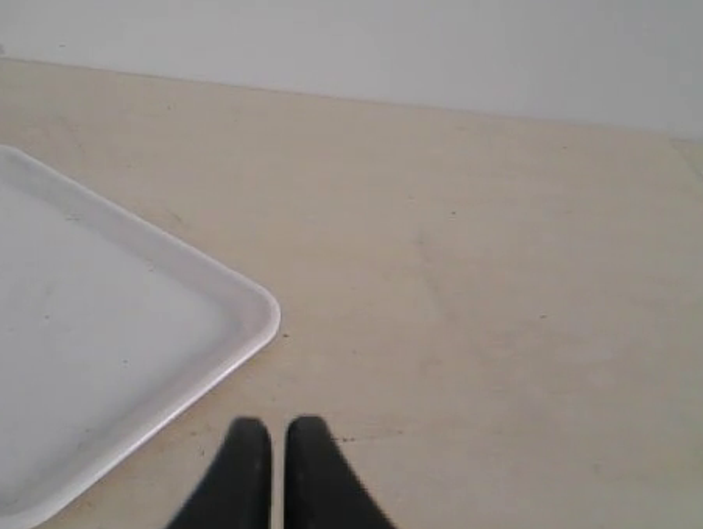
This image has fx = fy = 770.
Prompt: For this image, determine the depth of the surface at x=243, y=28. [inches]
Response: approximately 25.2 in

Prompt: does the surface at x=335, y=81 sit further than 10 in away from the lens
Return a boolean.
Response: true

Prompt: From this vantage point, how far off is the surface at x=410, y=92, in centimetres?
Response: approximately 67.6 cm

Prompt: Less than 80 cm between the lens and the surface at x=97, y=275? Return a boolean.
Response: true

